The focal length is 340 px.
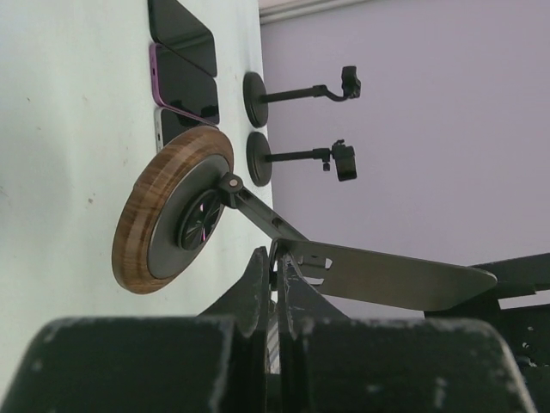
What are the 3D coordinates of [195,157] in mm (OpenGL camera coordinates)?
(-40, 25, -162)

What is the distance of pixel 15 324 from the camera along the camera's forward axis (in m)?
0.224

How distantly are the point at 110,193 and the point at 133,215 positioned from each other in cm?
19.4

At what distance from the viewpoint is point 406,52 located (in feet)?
2.497

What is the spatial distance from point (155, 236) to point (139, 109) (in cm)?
25.7

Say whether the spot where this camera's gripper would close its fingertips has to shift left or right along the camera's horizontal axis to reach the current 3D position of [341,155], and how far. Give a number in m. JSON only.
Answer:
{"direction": "right", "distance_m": 0.118}

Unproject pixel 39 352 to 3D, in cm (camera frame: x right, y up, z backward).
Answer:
(-2.3, -1.4, -3.2)

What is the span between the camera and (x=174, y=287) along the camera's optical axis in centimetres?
40.3

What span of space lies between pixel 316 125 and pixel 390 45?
0.245 meters

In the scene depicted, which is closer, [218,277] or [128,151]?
[128,151]

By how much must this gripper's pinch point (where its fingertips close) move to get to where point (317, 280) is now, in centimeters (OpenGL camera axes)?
(2.2, -1.8, -1.8)

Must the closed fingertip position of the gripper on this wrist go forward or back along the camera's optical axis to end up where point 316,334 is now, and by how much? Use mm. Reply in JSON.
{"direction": "back", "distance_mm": 116}

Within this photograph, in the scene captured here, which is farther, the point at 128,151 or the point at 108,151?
the point at 128,151

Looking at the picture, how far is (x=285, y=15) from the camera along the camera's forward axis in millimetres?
810

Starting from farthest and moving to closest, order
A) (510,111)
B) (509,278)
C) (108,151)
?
(510,111) > (108,151) > (509,278)

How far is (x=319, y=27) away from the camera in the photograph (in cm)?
80.6

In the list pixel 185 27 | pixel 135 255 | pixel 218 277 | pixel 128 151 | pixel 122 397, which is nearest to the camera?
pixel 122 397

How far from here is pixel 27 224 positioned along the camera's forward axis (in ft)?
0.776

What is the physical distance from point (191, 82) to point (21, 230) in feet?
0.972

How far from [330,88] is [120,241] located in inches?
29.68

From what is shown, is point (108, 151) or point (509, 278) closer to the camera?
point (509, 278)

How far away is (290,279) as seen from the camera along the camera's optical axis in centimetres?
10.2

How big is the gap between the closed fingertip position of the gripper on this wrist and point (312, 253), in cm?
2.0

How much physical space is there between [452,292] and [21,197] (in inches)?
11.12

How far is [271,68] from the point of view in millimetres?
840

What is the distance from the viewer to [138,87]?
36.1 cm

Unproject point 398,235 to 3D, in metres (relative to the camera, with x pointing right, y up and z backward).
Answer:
(0.284, -0.061, -0.790)
